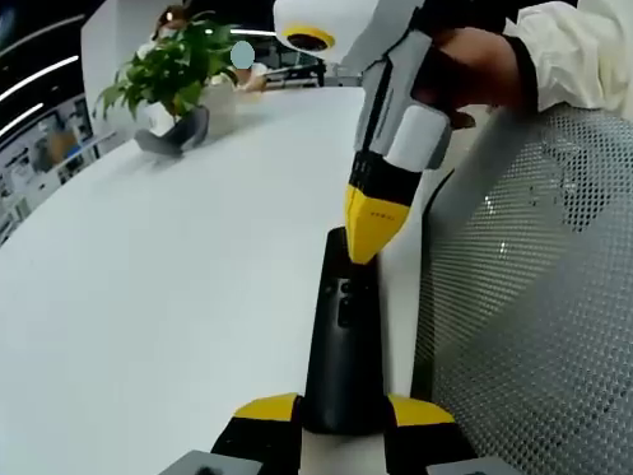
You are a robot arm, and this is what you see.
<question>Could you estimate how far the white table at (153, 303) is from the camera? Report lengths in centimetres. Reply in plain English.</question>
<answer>From where the picture was taken, the white table at (153, 303) is about 18.9 cm away.</answer>
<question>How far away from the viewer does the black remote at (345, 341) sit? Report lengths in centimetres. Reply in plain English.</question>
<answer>The depth of the black remote at (345, 341) is 13.4 cm.</answer>
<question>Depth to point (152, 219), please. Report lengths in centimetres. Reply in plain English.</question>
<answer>The camera depth at point (152, 219) is 29.8 cm.</answer>
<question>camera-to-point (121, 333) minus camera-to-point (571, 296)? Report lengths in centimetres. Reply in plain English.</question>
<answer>With point (571, 296) set to zero depth, point (121, 333) sits at 8.8 cm.</answer>
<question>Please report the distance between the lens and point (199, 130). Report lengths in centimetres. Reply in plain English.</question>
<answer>Along the camera's viewing axis, point (199, 130) is 52.5 cm out.</answer>
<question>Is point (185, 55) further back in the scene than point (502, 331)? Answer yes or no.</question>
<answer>Yes</answer>
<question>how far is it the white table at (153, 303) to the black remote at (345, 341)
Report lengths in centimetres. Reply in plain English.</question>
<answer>The distance of the white table at (153, 303) from the black remote at (345, 341) is about 16.1 cm.</answer>
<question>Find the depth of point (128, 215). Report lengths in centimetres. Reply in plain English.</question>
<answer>The image puts point (128, 215) at a depth of 31.8 cm.</answer>
